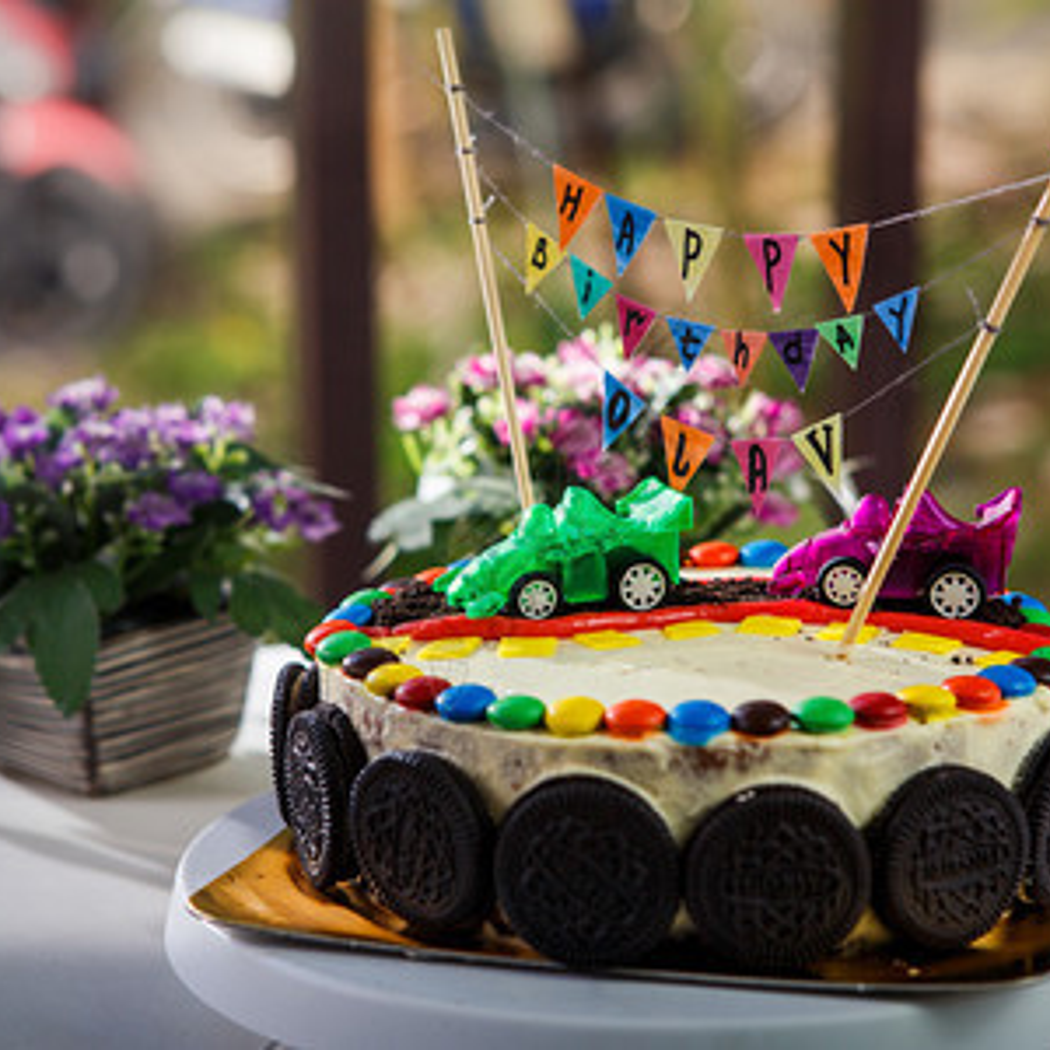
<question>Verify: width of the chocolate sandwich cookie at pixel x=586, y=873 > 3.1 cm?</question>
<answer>Yes</answer>
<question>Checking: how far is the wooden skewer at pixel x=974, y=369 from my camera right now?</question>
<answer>68.5 cm</answer>
